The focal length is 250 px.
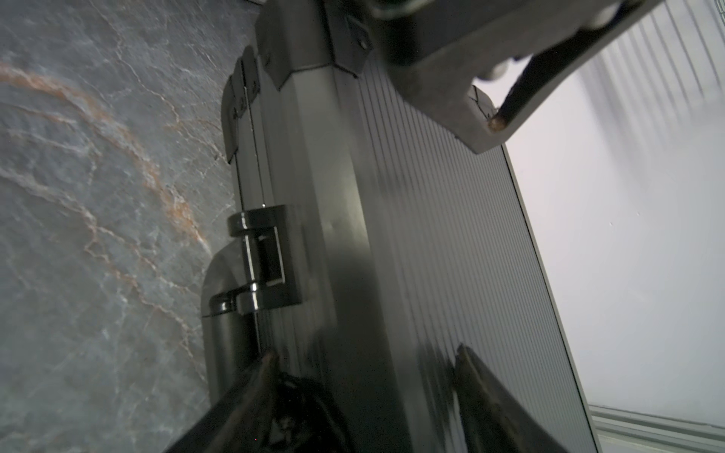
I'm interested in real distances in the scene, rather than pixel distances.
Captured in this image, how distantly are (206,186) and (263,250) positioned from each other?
72 millimetres

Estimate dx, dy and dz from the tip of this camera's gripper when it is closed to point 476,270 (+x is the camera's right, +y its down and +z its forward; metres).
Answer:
(0.058, -0.027, 0.036)

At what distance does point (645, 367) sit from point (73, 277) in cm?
68.1

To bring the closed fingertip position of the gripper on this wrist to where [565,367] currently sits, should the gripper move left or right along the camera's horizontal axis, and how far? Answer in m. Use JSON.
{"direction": "right", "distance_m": 0.148}

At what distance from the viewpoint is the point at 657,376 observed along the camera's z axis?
15.91 inches

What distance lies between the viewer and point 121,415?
10.2 cm

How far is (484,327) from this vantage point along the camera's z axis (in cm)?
11.8

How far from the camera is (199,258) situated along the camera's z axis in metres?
0.133

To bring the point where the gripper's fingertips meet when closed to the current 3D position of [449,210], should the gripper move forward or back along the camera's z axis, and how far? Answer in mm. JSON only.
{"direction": "forward", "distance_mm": 32}

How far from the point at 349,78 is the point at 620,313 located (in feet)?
1.809

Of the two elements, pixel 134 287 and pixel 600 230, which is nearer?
pixel 134 287

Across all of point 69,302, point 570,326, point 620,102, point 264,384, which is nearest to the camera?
point 264,384

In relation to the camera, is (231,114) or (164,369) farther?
(231,114)

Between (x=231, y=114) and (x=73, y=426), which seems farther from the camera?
(x=231, y=114)

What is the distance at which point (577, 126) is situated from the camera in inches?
14.30

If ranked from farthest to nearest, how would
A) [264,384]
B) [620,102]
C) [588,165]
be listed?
[588,165], [620,102], [264,384]

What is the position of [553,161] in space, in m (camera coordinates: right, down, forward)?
(0.294, -0.086, 0.392)

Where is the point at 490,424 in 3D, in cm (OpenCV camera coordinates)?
(3.1, 4.7, 6.2)

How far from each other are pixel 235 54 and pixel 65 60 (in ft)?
0.283

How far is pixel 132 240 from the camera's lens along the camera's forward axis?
0.386 feet

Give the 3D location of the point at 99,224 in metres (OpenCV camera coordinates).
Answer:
(-0.117, 0.001, 0.112)

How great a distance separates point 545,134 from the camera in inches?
15.20

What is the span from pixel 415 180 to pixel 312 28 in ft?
0.217

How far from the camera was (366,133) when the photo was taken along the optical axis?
9.5 centimetres

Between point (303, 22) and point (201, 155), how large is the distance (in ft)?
0.315

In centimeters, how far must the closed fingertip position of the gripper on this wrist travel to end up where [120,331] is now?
10.5

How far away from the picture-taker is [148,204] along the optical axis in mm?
125
